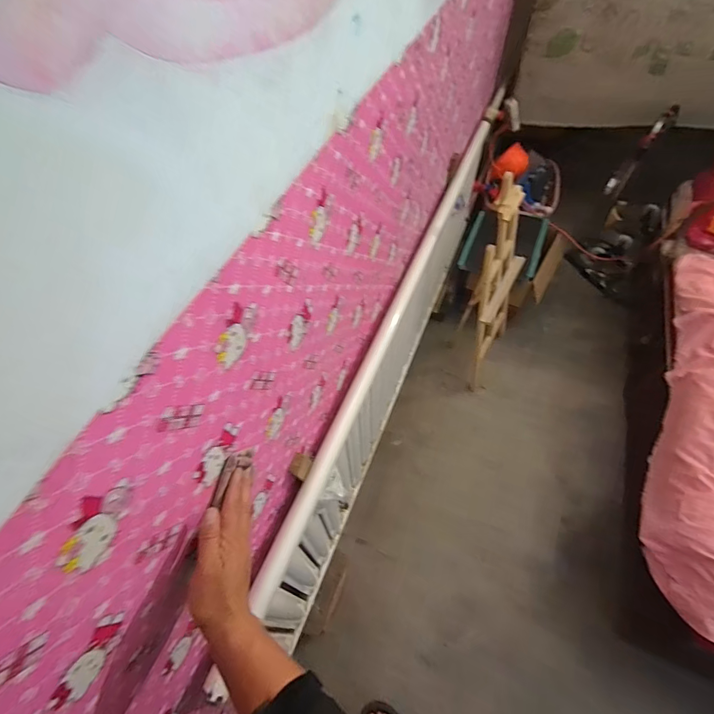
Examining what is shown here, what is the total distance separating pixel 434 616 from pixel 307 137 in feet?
4.608

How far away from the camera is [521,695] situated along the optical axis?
3.503ft

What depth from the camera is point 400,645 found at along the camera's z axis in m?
1.243

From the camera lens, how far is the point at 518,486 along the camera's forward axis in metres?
1.376

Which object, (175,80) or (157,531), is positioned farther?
(157,531)

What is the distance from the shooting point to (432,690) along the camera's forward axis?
45.89 inches

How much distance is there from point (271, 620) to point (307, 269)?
0.927 meters

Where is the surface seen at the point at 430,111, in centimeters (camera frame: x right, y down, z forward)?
(17.0, -57.7, 90.0)

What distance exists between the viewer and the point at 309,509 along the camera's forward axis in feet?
2.488

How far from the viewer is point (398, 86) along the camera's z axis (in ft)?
2.175

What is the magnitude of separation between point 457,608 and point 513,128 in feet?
6.119

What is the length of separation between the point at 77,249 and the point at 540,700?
4.663 feet

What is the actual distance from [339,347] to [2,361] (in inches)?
24.89

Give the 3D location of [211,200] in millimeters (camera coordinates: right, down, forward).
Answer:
(-131, -141, 337)

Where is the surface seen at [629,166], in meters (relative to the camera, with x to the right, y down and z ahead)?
(1.157, -0.816, 1.683)

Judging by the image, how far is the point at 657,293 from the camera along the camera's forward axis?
5.082 feet

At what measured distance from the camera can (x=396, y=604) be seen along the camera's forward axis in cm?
130.0

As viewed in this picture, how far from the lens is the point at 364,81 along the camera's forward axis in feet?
1.763

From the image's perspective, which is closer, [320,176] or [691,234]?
[320,176]

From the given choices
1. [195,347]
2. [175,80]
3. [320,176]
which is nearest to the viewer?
[175,80]

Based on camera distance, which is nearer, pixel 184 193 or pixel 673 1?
pixel 184 193

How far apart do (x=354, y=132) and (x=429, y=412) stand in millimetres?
1177

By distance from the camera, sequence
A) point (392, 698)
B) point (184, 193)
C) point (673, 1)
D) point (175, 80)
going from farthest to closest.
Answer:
point (673, 1) → point (392, 698) → point (184, 193) → point (175, 80)
